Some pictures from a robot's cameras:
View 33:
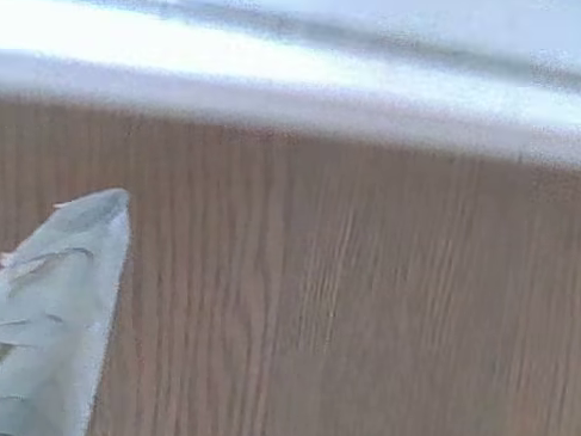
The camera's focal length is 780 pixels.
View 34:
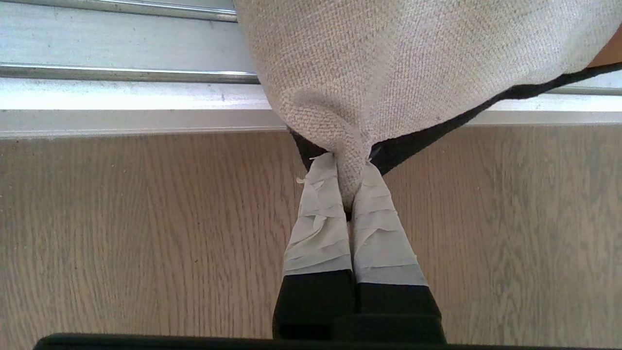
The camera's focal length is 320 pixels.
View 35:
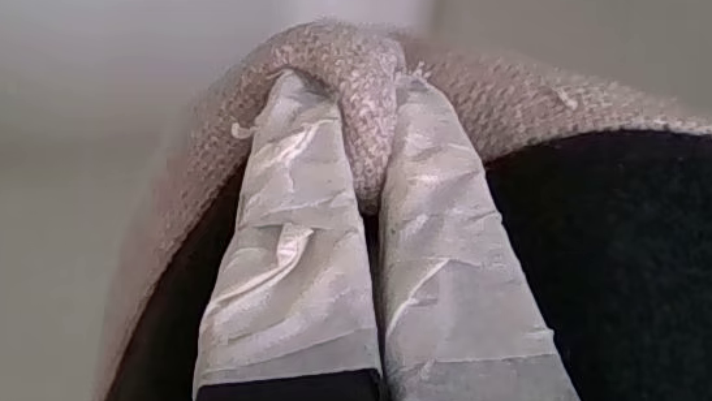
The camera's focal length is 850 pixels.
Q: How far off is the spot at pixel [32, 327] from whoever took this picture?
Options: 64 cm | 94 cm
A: 64 cm
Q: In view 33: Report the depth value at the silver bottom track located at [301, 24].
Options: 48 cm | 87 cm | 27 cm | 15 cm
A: 27 cm
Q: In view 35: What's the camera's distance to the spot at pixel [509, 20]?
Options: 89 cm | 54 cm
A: 89 cm
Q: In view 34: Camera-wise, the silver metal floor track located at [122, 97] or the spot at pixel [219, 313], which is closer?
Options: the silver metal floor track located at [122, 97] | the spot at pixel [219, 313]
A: the silver metal floor track located at [122, 97]
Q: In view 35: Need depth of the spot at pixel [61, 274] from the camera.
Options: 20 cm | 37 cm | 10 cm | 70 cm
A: 70 cm
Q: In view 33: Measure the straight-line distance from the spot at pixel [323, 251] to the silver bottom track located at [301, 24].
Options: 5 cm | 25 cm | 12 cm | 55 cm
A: 12 cm
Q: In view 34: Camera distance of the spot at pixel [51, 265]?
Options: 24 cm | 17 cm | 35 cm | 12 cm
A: 24 cm
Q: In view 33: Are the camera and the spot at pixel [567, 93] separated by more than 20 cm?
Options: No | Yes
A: Yes
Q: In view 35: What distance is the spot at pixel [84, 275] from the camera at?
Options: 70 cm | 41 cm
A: 70 cm
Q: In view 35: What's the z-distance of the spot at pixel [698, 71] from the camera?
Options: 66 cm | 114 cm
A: 66 cm
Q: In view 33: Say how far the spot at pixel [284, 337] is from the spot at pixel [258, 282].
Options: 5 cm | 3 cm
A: 3 cm
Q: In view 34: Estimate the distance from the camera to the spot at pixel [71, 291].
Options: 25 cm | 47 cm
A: 25 cm
